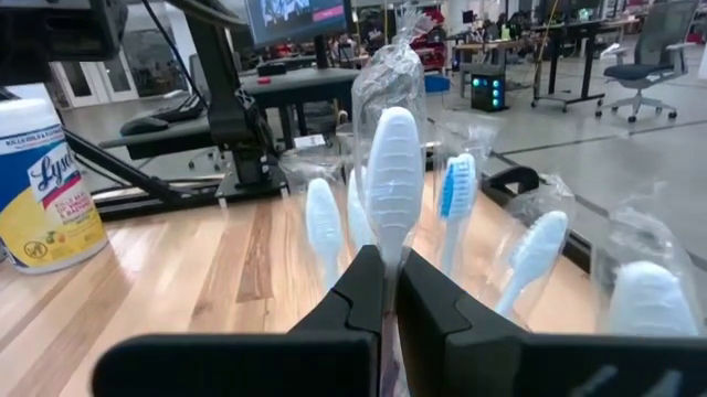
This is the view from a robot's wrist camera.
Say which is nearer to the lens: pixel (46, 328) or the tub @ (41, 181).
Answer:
Pixel (46, 328)
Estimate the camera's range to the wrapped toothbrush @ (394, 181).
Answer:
9.1 cm
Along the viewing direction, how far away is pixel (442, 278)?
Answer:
8.1 cm
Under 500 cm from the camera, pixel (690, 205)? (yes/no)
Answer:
Yes
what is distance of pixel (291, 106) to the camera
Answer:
107.3 cm
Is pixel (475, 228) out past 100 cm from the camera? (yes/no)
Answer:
No
